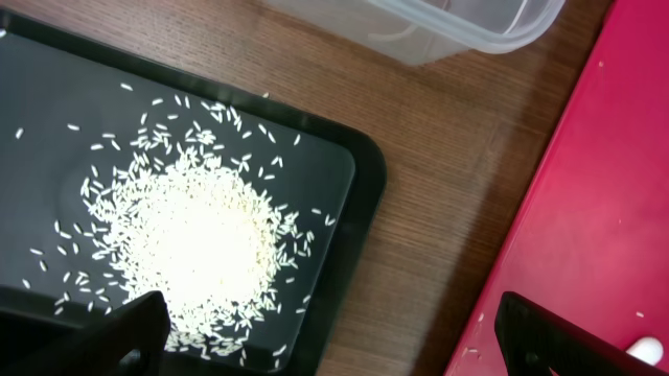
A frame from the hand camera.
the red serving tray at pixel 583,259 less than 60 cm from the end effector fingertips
Yes
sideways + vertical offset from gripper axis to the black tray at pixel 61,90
15.5 cm left / 3.9 cm up
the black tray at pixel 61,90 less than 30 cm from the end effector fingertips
Yes
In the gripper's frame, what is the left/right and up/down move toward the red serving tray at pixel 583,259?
18.1 cm right / 8.0 cm down
